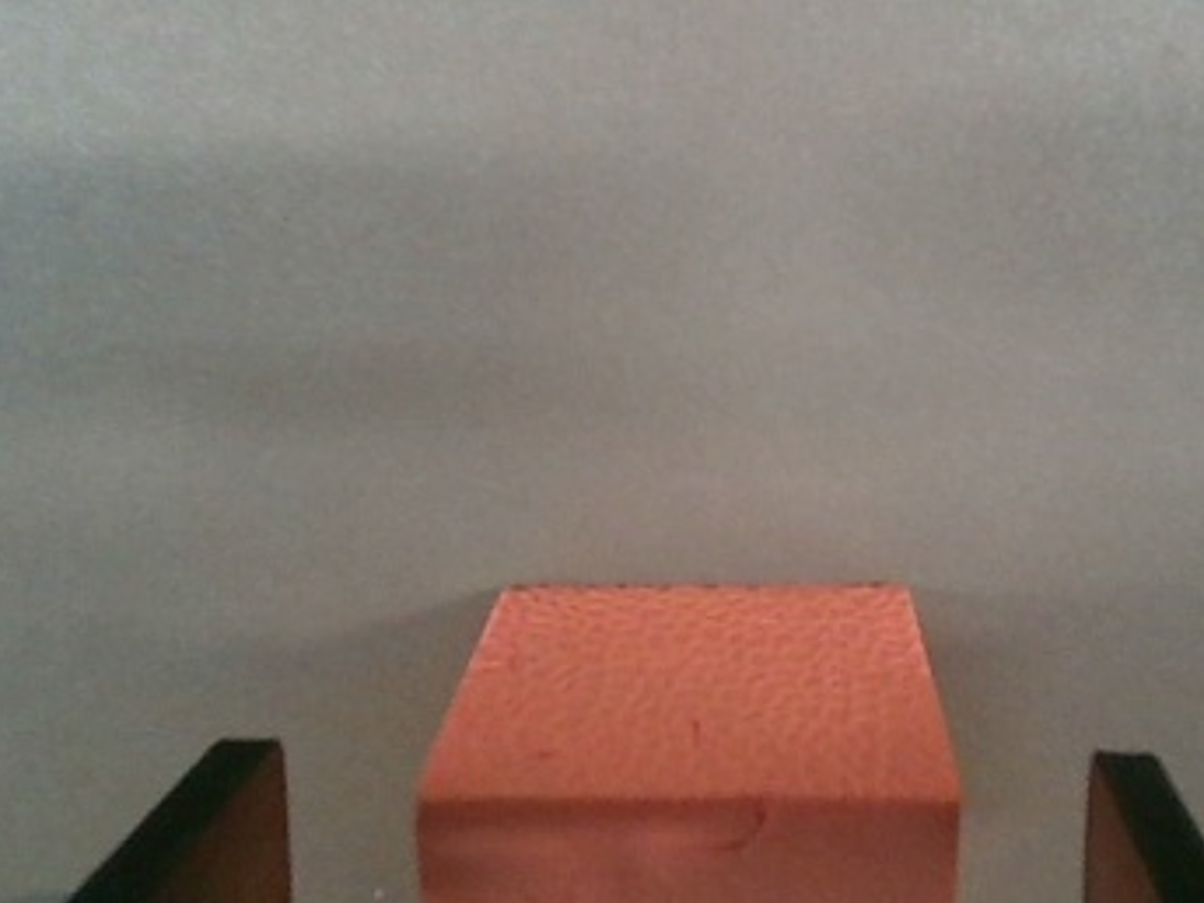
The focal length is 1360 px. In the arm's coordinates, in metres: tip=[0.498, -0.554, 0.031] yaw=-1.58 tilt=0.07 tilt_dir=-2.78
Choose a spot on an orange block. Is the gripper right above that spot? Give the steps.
Orange block: pixel (687, 789)
Going straight down, the gripper lands at: (688, 828)
Error right in the image ≈ 0.001 m
Error up in the image ≈ 0.015 m
Image right, in the arm's axes = (cos(yaw), sin(yaw)) = (cos(-1.58), sin(-1.58)) = (-0.009, -1.000)
Image up, in the arm's axes = (-sin(yaw), cos(yaw)) = (1.000, -0.009)
Move = error right × image right + error up × image up = 0.001 × (-0.009, -1.000) + 0.015 × (1.000, -0.009) = (0.015, -0.001) m
Target = tip + move = (0.498, -0.554) + (0.015, -0.001) = (0.513, -0.555) m
Distance to move = √(0.015² + (-0.001)²) = 0.015 m
Lined up (within 0.02 m)? 0.015 < 0.02, so yes
